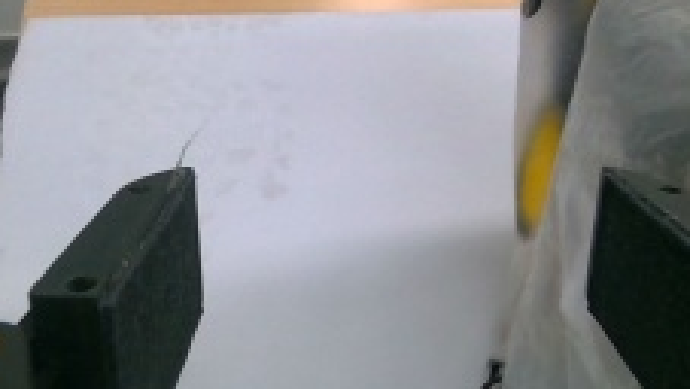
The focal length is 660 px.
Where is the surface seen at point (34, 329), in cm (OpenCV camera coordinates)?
(-3.3, 1.4, 6.9)

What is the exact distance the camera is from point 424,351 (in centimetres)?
24.9

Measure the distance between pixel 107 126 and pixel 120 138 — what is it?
0.040 ft

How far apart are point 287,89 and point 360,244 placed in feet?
0.416

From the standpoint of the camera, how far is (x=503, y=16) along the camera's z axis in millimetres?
493

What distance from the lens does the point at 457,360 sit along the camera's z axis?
0.814ft

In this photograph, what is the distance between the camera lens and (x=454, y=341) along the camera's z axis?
0.255 metres

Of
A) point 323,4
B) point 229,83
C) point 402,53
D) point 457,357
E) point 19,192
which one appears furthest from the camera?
point 323,4

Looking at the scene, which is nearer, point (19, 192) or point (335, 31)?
point (19, 192)

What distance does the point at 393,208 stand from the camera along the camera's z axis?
310mm

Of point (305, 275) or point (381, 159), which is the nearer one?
point (305, 275)

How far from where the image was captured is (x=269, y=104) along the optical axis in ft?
1.192

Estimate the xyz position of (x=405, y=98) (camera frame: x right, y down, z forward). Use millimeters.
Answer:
(35, -56, 386)

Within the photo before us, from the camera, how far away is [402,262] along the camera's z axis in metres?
0.283

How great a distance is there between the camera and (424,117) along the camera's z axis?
37.3 cm

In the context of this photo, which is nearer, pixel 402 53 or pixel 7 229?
pixel 7 229

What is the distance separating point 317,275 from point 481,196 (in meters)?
0.100

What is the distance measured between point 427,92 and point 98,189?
0.198 metres

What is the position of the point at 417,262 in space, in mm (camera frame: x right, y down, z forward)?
(31, 29, 284)

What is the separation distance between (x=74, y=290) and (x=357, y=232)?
0.225m

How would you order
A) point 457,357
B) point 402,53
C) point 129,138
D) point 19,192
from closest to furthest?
1. point 457,357
2. point 19,192
3. point 129,138
4. point 402,53

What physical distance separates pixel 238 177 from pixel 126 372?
0.242 m

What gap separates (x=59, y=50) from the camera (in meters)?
0.376
